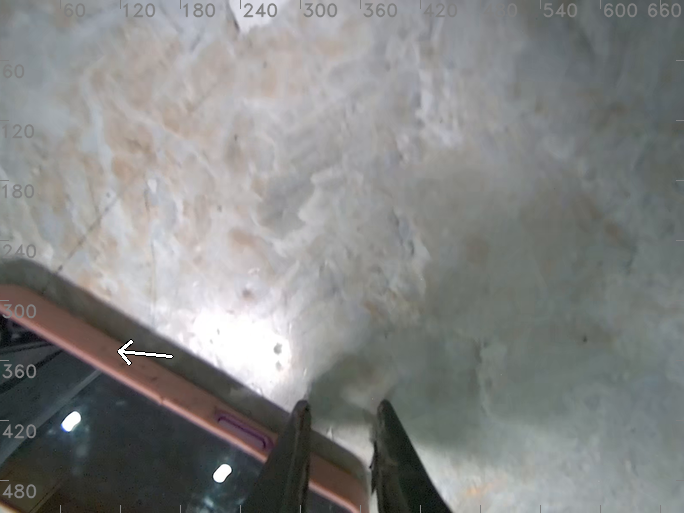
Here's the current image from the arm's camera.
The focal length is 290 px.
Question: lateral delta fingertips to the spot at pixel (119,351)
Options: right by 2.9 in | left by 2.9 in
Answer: left by 2.9 in

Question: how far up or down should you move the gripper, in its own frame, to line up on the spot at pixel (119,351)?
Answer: Up by 0.6 in.

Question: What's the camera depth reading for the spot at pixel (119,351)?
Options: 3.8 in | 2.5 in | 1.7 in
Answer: 3.8 in

